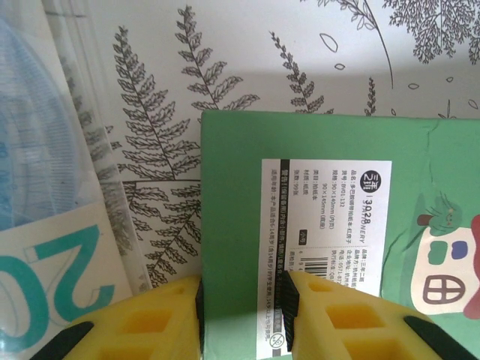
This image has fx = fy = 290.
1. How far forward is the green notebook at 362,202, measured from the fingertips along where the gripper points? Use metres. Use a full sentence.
Along the gripper's pointing direction, the green notebook at 362,202 lies ahead of the fingertips by 0.010 metres.
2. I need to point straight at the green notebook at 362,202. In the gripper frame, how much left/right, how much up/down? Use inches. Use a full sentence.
Aligning the claw with the green notebook at 362,202 in the tool frame takes 1.4 inches right and 1.0 inches up.
